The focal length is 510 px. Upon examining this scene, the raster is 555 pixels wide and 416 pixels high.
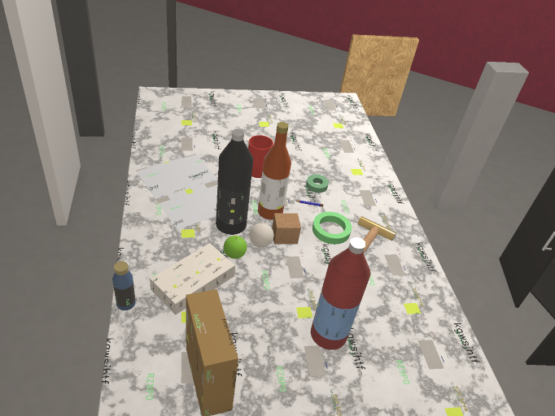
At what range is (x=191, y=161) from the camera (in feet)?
5.395

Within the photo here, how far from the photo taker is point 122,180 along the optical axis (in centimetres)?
282.6

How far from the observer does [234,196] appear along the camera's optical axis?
132.2 centimetres

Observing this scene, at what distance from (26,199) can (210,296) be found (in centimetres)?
201.9

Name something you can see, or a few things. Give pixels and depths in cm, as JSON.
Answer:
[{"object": "bottle", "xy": [124, 287], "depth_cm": 113.2}, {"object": "box", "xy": [286, 228], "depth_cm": 137.2}]

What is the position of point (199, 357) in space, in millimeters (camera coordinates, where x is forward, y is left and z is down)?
(924, 142, 274)

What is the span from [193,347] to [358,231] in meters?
0.665

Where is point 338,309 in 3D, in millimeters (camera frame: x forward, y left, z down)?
(1074, -130, 214)

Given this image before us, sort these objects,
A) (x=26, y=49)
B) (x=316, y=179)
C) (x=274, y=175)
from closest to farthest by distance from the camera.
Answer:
(x=274, y=175), (x=316, y=179), (x=26, y=49)

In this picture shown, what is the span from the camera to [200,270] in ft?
4.101

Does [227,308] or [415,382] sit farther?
[227,308]

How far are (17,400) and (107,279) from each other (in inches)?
24.67

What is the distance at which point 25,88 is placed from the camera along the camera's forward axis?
6.579 feet

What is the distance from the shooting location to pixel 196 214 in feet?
4.796

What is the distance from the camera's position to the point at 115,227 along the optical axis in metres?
2.554

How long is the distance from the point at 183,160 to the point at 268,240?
0.468 m

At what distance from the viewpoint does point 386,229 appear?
146.9 centimetres

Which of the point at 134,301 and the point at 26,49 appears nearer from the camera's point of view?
the point at 134,301
